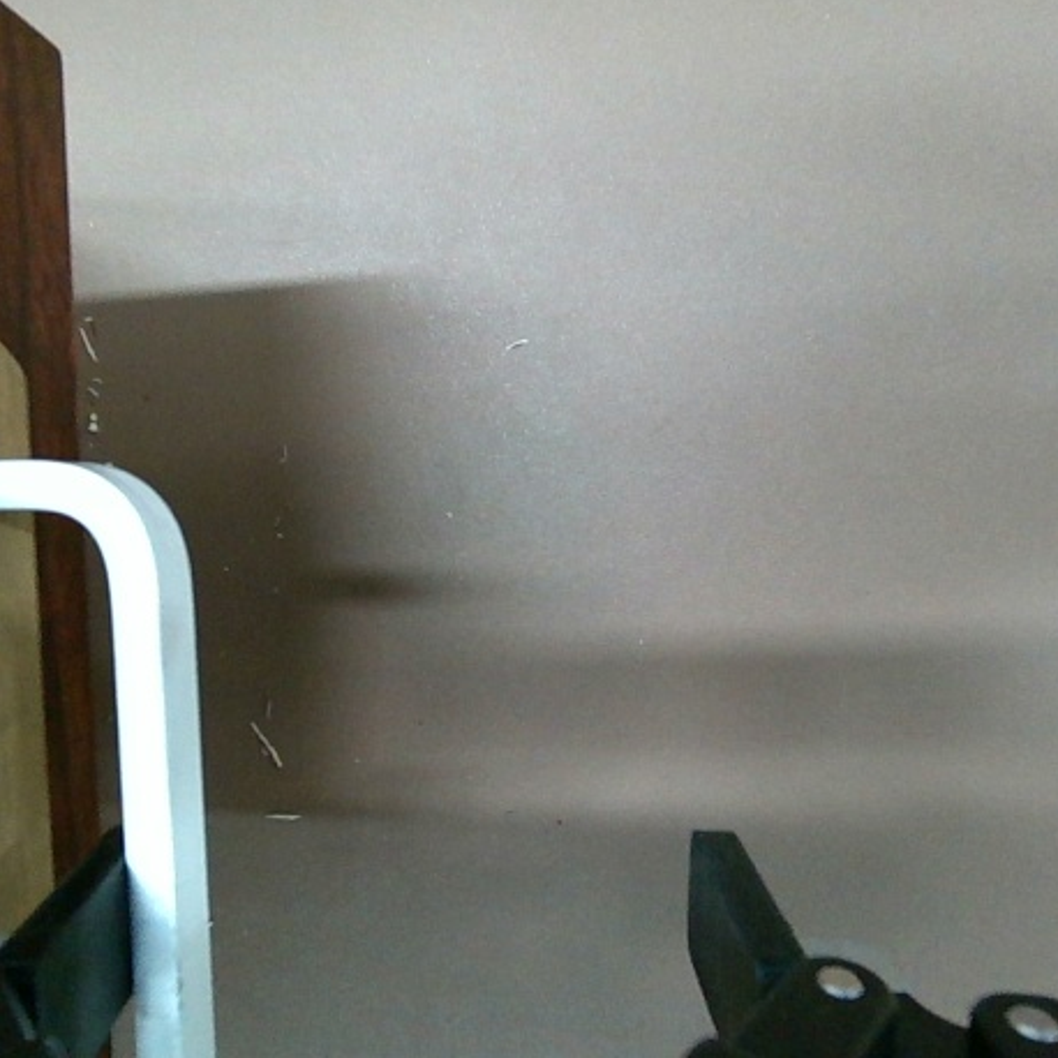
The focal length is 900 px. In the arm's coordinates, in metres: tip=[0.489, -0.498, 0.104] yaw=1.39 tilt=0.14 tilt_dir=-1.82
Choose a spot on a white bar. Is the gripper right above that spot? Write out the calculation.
White bar: at (155, 738)
Spot straight below the gripper: (503, 686)
Error right in the picture ≈ -0.032 m
Error up in the picture ≈ 0.033 m (measured parallel to the ground, though from here the point appears below the landing spot)
Picture right, in the arm's axes = (cos(yaw), sin(yaw)) = (cos(1.39), sin(1.39)) = (0.180, 0.984)
Picture up, in the arm's axes = (-sin(yaw), cos(yaw)) = (-0.984, 0.180)
Move = error right × picture right + error up × picture up = -0.032 × (0.180, 0.984) + 0.033 × (-0.984, 0.180) = (-0.038, -0.026) m
Target = tip + move = (0.489, -0.498) + (-0.038, -0.026) = (0.451, -0.524) m
Distance to move = √((-0.038)² + (-0.026)²) = 0.046 m
Lined up (within 0.02 m)? 0.046 ≥ 0.02, so no
